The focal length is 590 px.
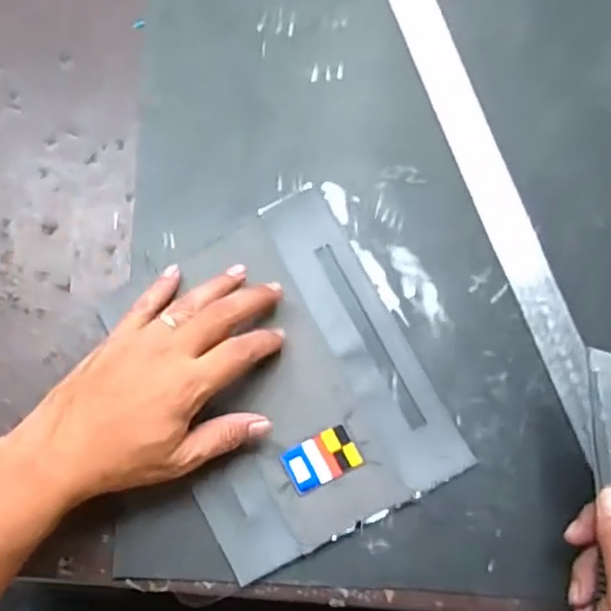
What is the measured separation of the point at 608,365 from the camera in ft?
1.190

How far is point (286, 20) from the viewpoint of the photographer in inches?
18.91

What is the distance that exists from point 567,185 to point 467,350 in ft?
0.458

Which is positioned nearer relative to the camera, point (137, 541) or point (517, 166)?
point (137, 541)

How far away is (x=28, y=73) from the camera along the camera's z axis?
45.3cm

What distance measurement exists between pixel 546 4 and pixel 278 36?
0.193 m

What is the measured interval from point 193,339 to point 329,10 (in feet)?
0.900

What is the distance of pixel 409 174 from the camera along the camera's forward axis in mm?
453

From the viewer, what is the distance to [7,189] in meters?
0.422

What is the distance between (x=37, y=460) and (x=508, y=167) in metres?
0.370

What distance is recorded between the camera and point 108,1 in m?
0.472

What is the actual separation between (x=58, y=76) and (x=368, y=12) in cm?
22.6

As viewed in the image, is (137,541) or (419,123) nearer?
(137,541)

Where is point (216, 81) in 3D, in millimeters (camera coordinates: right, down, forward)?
(-68, -151, 460)

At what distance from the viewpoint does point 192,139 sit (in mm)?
446

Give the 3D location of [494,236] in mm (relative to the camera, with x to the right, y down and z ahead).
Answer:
(125, -39, 444)

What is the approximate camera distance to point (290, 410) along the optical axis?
1.286 feet

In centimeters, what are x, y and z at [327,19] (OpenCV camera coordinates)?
(1.0, -19.3, 48.3)

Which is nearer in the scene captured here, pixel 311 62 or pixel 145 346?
pixel 145 346

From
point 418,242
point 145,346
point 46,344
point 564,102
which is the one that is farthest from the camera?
point 564,102

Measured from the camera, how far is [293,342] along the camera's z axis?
1.330 ft

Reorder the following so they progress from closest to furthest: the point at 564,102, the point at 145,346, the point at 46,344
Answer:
1. the point at 145,346
2. the point at 46,344
3. the point at 564,102

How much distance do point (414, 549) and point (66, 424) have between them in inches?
9.35
